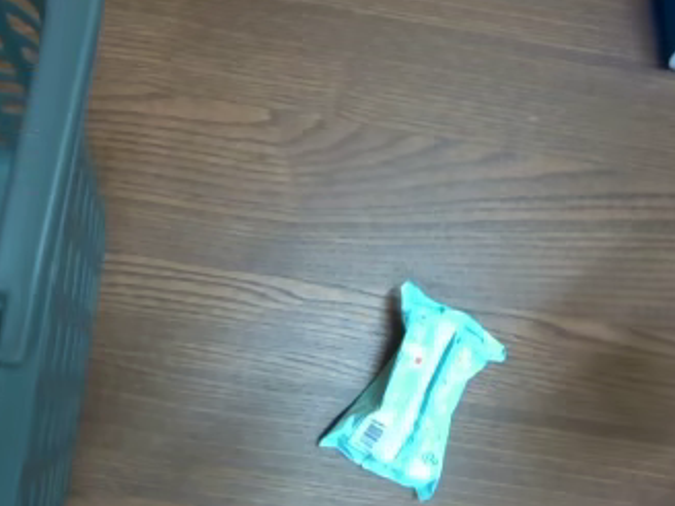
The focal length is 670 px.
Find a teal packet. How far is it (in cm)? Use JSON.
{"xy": [392, 428], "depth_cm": 44.2}
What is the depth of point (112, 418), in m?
0.453
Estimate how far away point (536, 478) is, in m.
0.475
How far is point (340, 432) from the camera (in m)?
0.450
